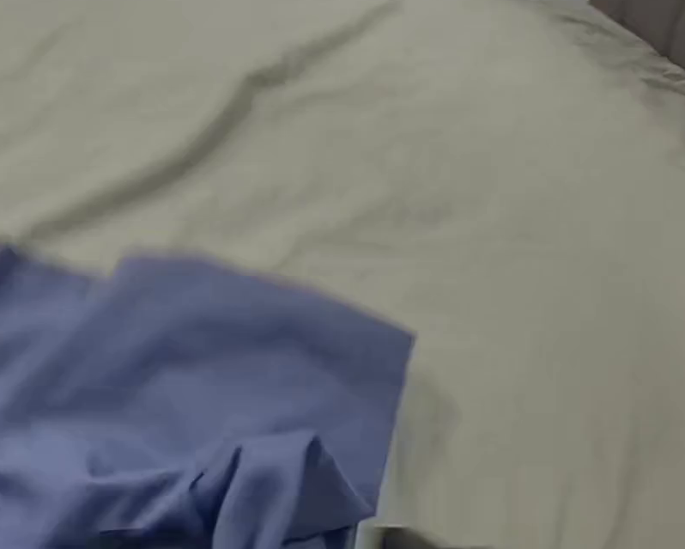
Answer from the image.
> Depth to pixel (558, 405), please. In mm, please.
192 mm.
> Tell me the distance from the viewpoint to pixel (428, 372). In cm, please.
Around 19.2 cm.
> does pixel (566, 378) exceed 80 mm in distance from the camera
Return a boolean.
true
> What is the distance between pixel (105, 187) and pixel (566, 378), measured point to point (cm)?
They're about 24.3 cm apart.
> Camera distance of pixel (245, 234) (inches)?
Its depth is about 8.9 in.
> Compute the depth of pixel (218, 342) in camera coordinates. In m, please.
Roughly 0.207 m from the viewpoint.
